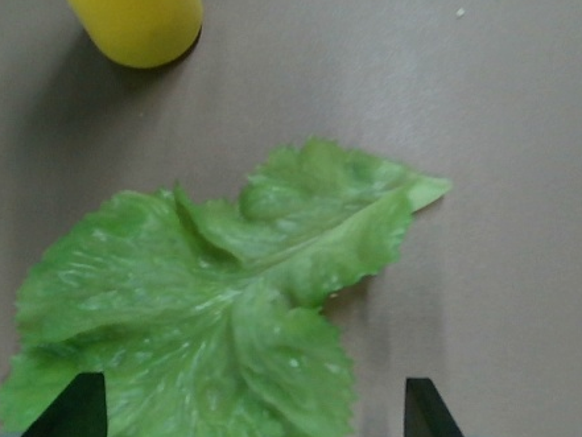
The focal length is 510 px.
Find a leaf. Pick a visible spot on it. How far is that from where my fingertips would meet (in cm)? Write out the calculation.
Where the fingertips would meet: at (260, 387), depth ≈ 16.4 cm
Leaf: at (172, 295), depth ≈ 16.6 cm
Forward = object depth − fingertip depth = 16.6 − 16.4 = 0.2 cm
Right of the fingertips ≈ -2.9 cm
Down from the fingertips ≈ -2.9 cm
Straight-line distance = √(forward² + right² + down²) = √(0.2² + (-2.9)² + (-2.9)²) = 4.1 cm
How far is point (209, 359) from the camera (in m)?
0.16
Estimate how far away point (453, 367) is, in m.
0.18
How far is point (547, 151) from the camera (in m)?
0.20
